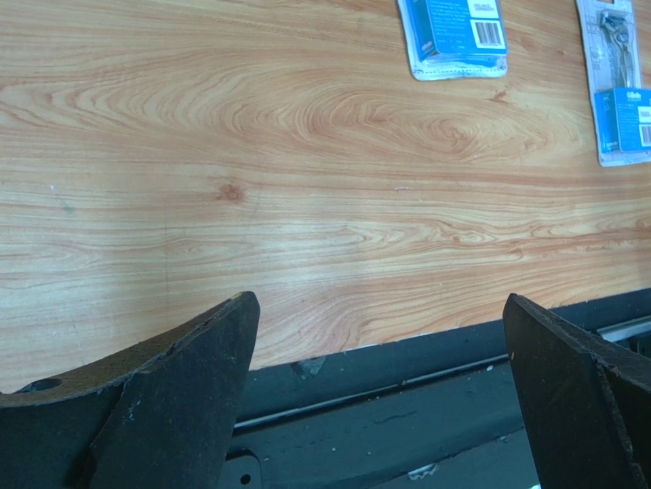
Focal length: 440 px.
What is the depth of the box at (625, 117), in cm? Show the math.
True span ≈ 6.9 cm
Endpoints: (623, 88), (628, 151)
Span in pixels = √((628 − 623)² + (151 − 88)²) = 63 px
Depth = focal length × true span ÷ span in pixels = 440 × 6.9 ÷ 63 = 48.2 cm
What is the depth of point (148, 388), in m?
0.080
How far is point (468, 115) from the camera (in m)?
0.388
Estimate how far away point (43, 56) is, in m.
0.239
